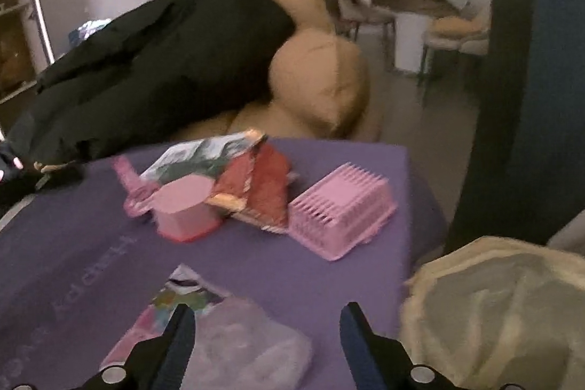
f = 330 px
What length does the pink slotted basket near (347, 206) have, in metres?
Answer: 0.087 metres.
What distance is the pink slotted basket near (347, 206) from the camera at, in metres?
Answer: 0.241 metres.
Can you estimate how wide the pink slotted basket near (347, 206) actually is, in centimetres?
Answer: 6.1 centimetres.
